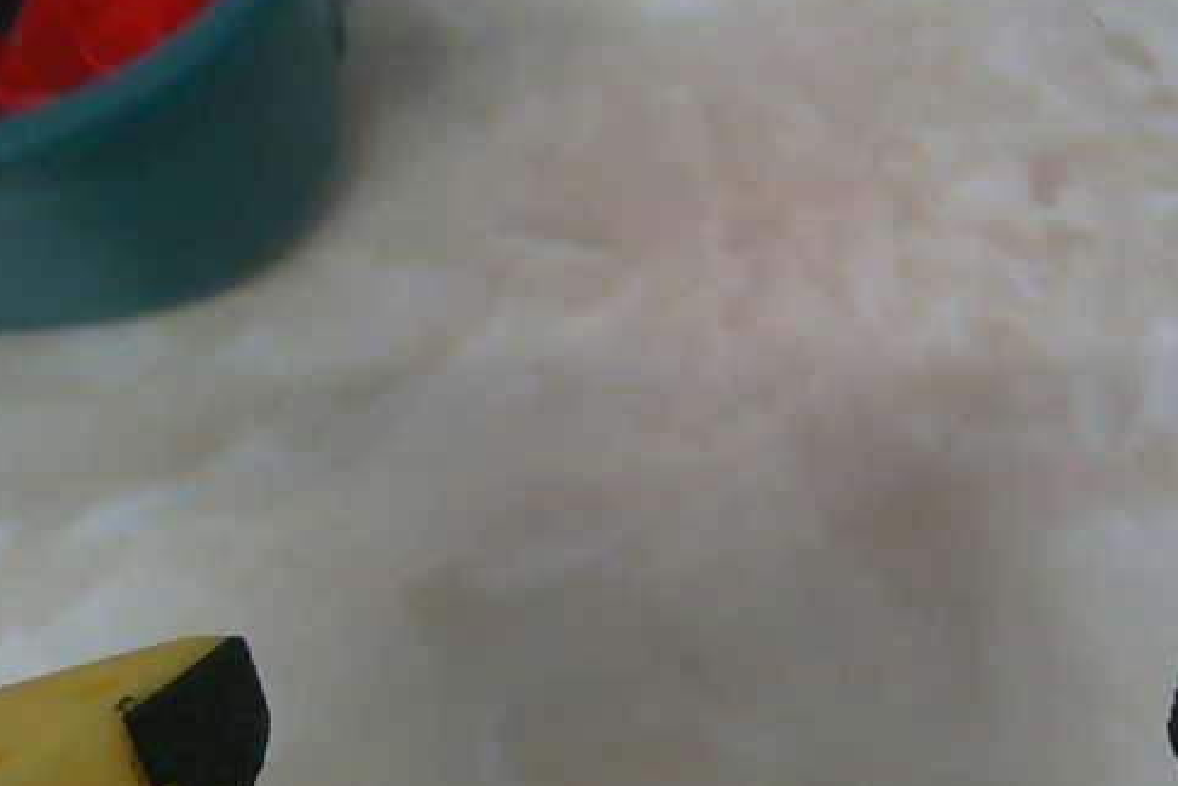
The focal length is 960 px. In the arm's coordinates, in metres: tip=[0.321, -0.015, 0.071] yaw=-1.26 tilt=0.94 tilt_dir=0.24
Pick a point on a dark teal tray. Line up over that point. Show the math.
Dark teal tray: pixel (129, 197)
Going straight down, the gripper lands at: (681, 740)
Offset right in the picture ≈ -0.079 m
Offset up in the picture ≈ 0.063 m
Picture right, in the arm's axes = (cos(yaw), sin(yaw)) = (cos(-1.26), sin(-1.26)) = (0.306, -0.952)
Picture up, in the arm's axes = (-sin(yaw), cos(yaw)) = (0.952, 0.306)
Move = offset right × picture right + offset up × picture up = -0.079 × (0.306, -0.952) + 0.063 × (0.952, 0.306) = (0.036, 0.094) m
Goal = tip + move = (0.321, -0.015) + (0.036, 0.094) = (0.357, 0.079) m
Distance to move = √(0.036² + 0.094²) = 0.101 m
Already lined up (within 0.02 m)? 0.101 ≥ 0.02, so no
